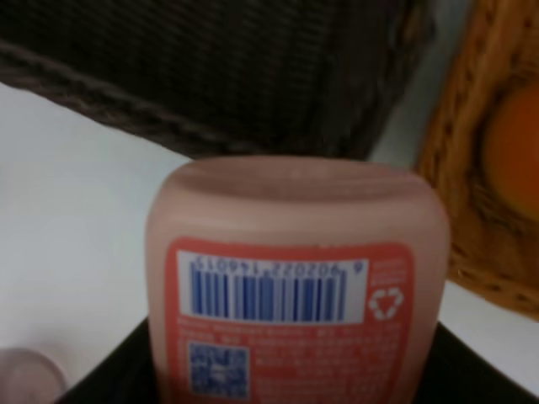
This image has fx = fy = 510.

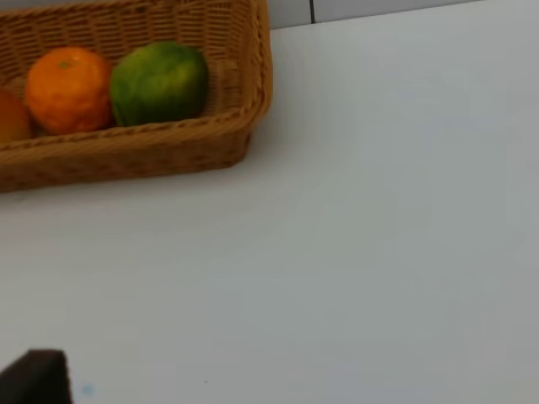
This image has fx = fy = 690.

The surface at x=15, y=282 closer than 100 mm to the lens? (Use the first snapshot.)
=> no
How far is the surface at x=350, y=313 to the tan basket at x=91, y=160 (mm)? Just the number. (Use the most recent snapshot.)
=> 221
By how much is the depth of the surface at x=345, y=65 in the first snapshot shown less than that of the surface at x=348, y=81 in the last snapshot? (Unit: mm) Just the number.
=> 322
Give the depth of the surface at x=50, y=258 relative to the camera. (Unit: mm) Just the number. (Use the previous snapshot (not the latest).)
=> 315
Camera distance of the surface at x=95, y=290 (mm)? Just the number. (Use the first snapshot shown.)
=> 312
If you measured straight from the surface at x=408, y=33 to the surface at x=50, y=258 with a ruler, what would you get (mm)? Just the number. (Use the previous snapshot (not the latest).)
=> 241
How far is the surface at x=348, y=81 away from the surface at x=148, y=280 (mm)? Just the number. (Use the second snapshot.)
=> 257
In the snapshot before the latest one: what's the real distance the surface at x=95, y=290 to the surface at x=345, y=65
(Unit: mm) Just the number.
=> 199
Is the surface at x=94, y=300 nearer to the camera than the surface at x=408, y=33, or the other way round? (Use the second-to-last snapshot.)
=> surface at x=408, y=33
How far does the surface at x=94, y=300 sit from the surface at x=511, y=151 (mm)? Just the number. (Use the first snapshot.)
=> 247
